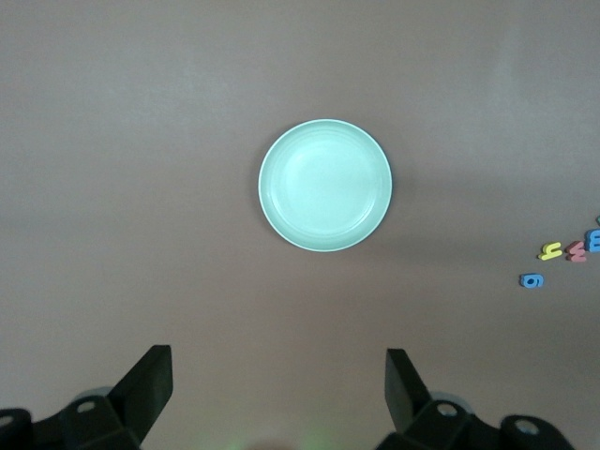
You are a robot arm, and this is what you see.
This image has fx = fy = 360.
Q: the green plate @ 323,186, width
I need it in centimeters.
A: 20.1
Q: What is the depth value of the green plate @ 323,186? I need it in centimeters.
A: 56.5
